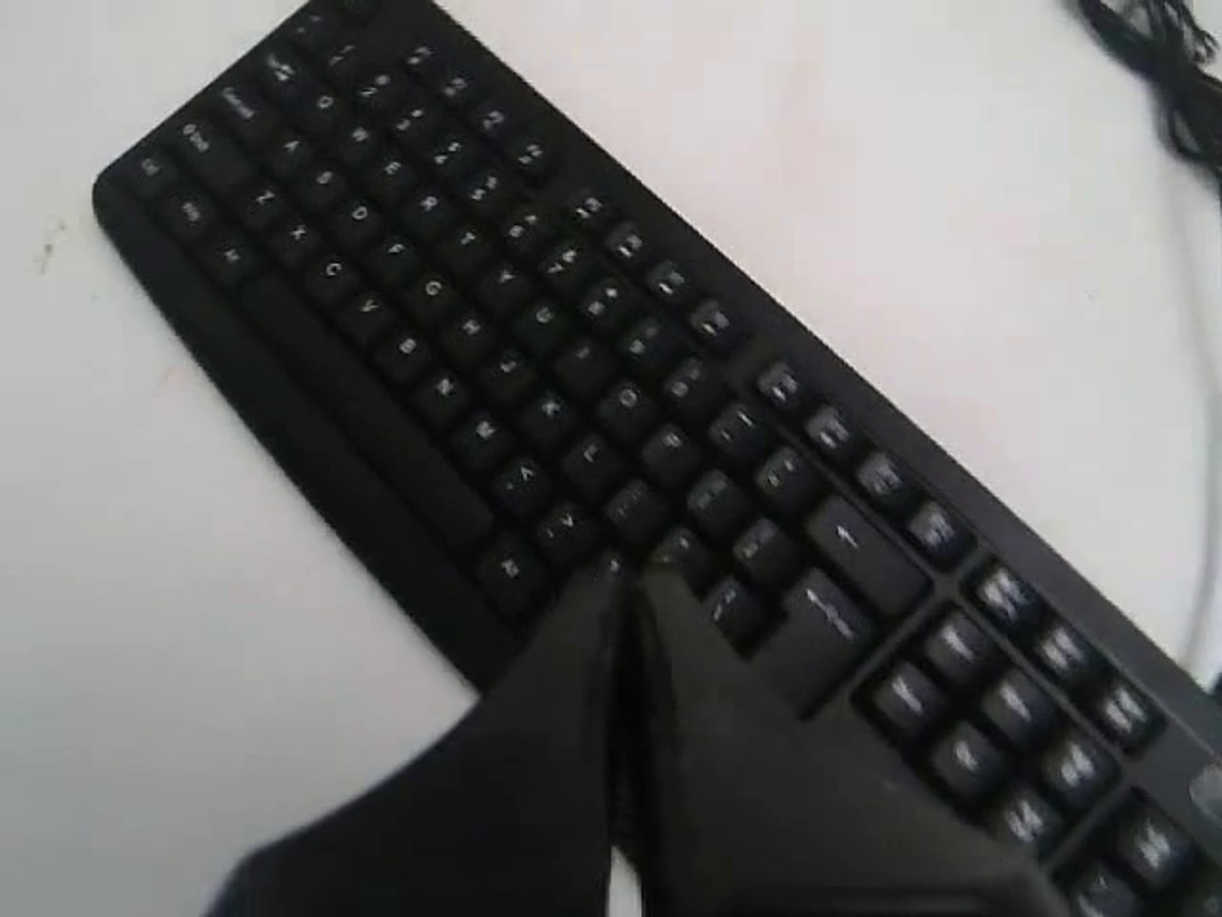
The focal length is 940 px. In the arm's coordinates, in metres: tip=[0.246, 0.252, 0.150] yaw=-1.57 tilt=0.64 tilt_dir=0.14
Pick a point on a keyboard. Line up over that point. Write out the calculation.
Keyboard: at (510, 373)
Spot straight below the gripper: (656, 684)
Offset right in the picture ≈ -0.045 m
Offset up in the picture ≈ 0.091 m
Picture right, in the arm's axes = (cos(yaw), sin(yaw)) = (cos(-1.57), sin(-1.57)) = (0.001, -1.000)
Picture up, in the arm's axes = (-sin(yaw), cos(yaw)) = (1.000, 0.001)
Move = offset right × picture right + offset up × picture up = -0.045 × (0.001, -1.000) + 0.091 × (1.000, 0.001) = (0.091, 0.045) m
Goal = tip + move = (0.246, 0.252) + (0.091, 0.045) = (0.337, 0.297) m
Length of the move = √(0.091² + 0.045²) = 0.102 m
Lined up already (within 0.02 m)? 0.102 ≥ 0.02, so no
